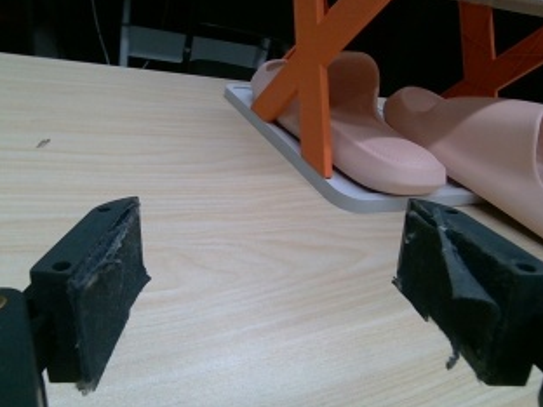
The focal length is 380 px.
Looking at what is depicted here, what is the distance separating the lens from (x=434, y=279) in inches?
3.48

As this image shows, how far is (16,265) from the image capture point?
0.167 meters

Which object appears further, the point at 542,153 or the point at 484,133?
the point at 542,153

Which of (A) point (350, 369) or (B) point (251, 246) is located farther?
(B) point (251, 246)

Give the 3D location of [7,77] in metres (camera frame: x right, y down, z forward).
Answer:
(-0.256, -0.123, 0.344)

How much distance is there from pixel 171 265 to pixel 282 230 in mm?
82

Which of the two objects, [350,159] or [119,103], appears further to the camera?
[119,103]

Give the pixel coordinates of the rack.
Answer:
(315, 80)

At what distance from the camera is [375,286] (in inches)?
8.98

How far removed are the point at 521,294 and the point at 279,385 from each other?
0.112 meters

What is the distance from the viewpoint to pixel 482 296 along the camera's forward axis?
75 mm

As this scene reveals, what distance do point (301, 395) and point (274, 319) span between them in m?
0.039

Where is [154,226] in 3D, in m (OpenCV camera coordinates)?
(-0.069, 0.014, 0.217)

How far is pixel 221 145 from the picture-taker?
0.339m

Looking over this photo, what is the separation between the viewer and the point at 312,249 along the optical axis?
0.242 meters

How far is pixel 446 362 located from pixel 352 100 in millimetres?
272

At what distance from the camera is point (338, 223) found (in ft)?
0.907

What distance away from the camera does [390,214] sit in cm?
31.0
